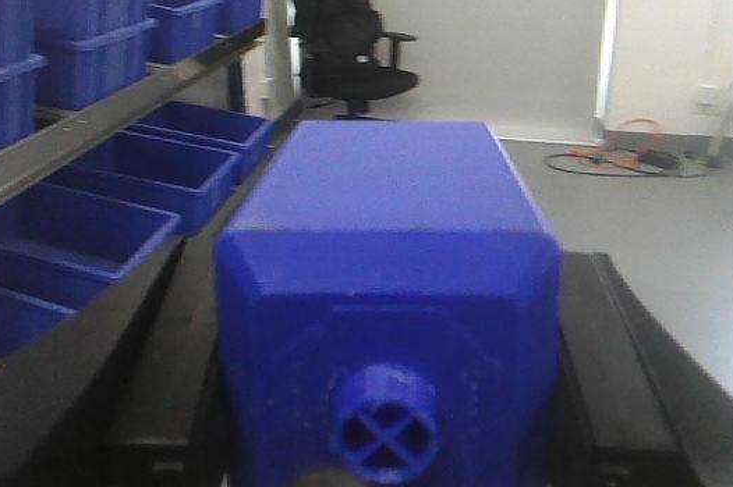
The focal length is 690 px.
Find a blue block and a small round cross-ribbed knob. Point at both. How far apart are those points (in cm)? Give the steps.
Blue block: pixel (386, 203), depth ≈ 9.3 cm
Small round cross-ribbed knob: pixel (383, 423), depth ≈ 7.7 cm
Difference in the image plane ≈ 2.3 cm
Depth difference = 9.3 - 7.7 = 1.6 cm
Straight-line distance = √(difference in the image plane² + depth difference²) = √(2.3² + 1.6²) = 2.8 cm
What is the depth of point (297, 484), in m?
0.067
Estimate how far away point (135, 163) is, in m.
2.189
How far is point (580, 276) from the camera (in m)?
0.101
